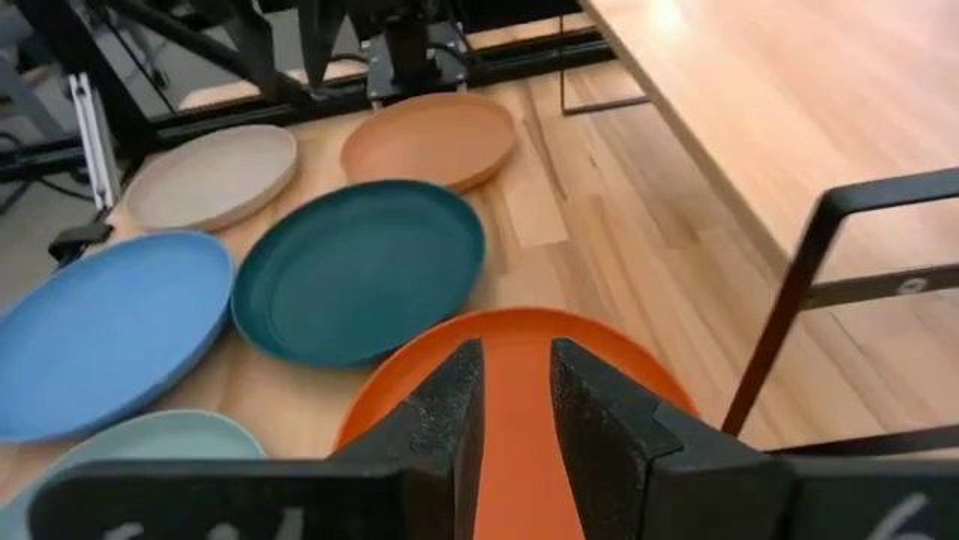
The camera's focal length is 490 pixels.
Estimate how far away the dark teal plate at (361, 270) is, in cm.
37.6
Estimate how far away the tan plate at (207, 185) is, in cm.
51.5
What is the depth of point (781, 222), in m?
0.18
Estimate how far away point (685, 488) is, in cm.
5.3
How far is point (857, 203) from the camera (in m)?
0.14
